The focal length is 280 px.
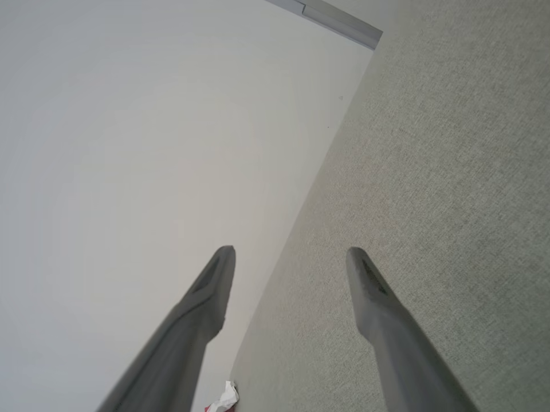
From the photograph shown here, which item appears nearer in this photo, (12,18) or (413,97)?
(413,97)

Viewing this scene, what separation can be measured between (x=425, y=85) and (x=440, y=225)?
0.124 m

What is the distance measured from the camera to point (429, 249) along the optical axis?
0.176 metres

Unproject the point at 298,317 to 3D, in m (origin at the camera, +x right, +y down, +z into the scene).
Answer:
(0.028, 0.134, 0.338)

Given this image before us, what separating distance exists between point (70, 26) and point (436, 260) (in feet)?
2.190

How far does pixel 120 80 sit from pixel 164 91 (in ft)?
0.270

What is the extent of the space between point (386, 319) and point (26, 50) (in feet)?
2.356

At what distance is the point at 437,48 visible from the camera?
0.223 metres

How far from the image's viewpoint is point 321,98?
586mm

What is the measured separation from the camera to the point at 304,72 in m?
0.561

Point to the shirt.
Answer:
(226, 397)

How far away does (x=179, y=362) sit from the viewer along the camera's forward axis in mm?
69

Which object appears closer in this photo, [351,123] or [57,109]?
[351,123]

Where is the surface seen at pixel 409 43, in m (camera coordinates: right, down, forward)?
(0.134, -0.162, 0.271)

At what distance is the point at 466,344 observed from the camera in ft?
0.461

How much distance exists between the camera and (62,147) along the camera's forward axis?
0.589 metres

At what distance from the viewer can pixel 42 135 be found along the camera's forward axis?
0.575 meters

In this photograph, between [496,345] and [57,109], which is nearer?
[496,345]
